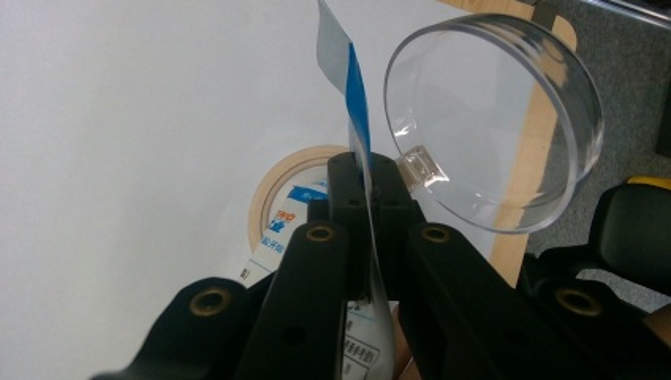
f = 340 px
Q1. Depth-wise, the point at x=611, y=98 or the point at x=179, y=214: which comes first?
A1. point at x=179, y=214

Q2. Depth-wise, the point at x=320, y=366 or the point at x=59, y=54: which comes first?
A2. point at x=320, y=366

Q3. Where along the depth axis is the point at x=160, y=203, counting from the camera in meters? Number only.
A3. 0.255

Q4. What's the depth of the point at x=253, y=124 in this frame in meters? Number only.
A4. 0.267

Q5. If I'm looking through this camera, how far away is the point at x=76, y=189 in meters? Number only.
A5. 0.252

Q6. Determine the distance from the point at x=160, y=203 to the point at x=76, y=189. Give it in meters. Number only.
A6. 0.062

